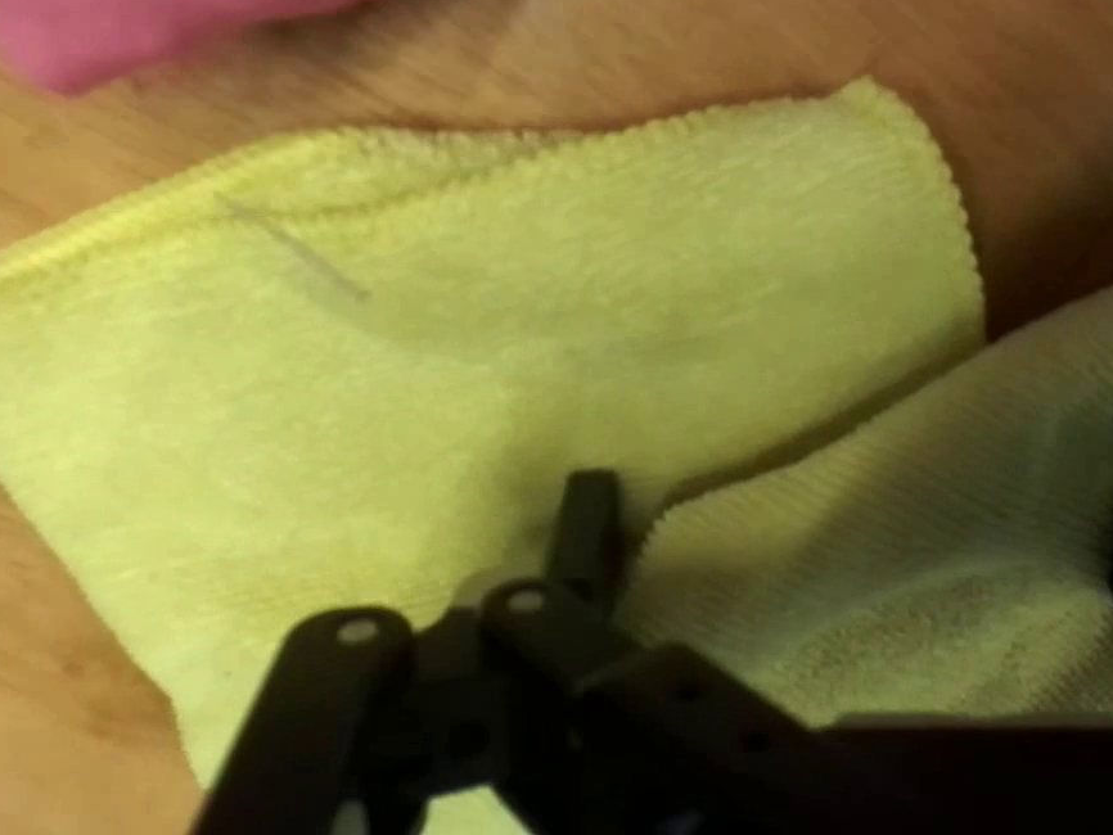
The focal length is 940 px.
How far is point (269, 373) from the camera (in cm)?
15.0
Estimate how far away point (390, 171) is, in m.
0.141
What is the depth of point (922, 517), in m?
0.140
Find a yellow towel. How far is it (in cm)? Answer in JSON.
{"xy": [289, 374], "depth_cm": 15.0}
